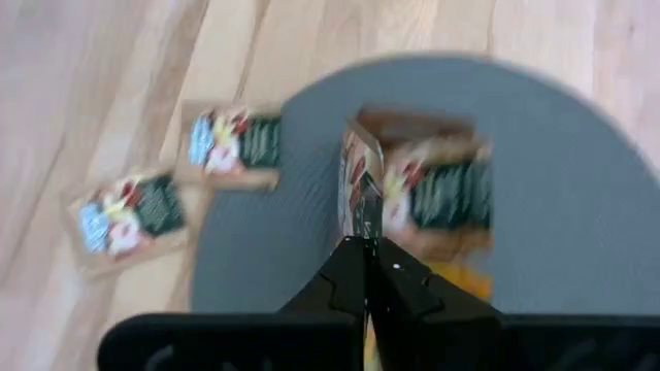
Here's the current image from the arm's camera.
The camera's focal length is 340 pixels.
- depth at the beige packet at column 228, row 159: 24.2 cm
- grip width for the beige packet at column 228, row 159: 7.3 cm
